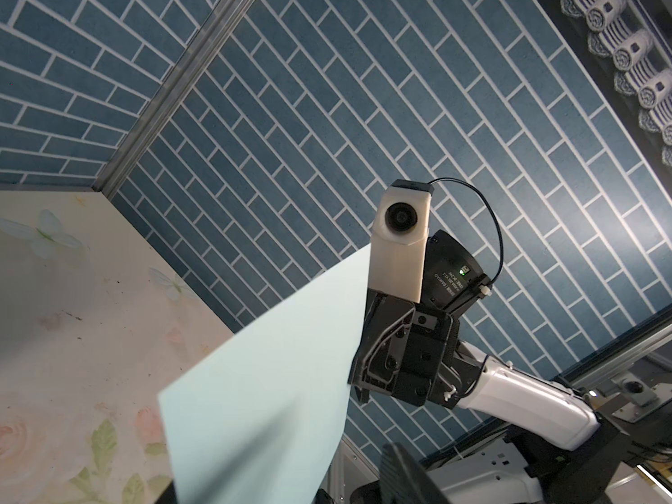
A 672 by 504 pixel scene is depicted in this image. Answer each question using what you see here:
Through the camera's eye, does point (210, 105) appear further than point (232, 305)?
No

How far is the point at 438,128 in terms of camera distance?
0.628 metres

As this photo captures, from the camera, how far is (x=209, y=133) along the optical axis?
0.628 meters

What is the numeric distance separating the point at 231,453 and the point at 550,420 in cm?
42.5

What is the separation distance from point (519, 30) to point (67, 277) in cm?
83.8

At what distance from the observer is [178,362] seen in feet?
1.546

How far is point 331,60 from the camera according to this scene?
610 mm

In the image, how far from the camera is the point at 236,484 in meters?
0.068

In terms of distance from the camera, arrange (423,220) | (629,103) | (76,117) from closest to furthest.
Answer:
1. (423,220)
2. (76,117)
3. (629,103)

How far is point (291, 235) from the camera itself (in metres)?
0.663

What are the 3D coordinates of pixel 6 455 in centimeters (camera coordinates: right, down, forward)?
(-30.5, 17.5, 23.1)

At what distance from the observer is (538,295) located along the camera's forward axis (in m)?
0.683

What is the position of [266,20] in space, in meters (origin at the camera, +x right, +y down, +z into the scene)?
(-0.138, -0.411, 0.598)

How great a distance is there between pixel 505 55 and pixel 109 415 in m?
0.818

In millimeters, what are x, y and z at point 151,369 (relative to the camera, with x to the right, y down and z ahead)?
(-283, 167, 419)

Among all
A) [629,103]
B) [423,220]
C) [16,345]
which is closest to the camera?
[423,220]

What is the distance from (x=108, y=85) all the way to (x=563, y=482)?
84.2cm

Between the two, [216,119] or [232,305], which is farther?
[232,305]

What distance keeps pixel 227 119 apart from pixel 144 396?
1.664 feet

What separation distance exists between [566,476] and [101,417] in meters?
0.560

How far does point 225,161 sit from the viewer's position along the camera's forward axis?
0.637m

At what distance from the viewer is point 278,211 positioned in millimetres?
655

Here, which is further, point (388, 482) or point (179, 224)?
point (179, 224)
